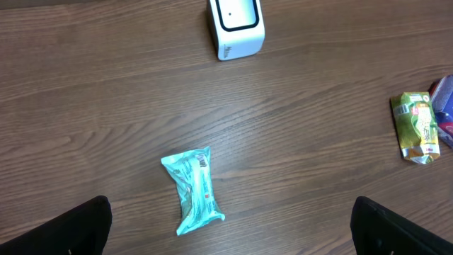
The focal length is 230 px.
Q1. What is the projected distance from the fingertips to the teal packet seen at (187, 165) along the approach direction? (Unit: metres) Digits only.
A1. 0.242

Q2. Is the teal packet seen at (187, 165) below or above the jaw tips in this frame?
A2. above

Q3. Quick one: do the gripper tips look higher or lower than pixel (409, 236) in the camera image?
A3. higher

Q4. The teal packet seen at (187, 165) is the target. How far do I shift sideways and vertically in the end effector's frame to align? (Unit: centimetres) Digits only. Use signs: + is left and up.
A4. (6.5, -14.9)

